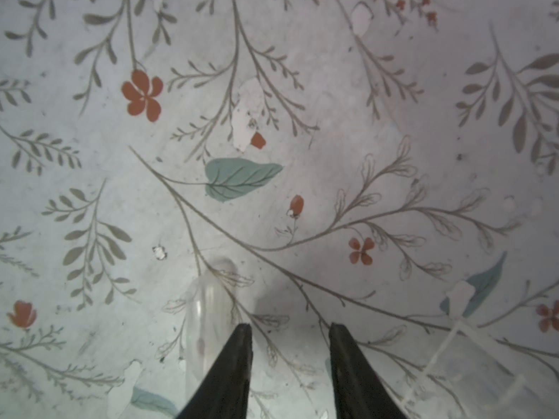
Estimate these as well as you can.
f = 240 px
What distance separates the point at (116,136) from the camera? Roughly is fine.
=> About 10 centimetres.
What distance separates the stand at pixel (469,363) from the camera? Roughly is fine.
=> About 10 centimetres.
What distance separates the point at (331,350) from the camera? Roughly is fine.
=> About 9 centimetres.
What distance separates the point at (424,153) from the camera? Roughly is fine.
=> About 10 centimetres.
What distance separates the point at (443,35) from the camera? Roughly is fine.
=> About 9 centimetres.
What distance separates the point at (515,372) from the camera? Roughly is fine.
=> About 10 centimetres.
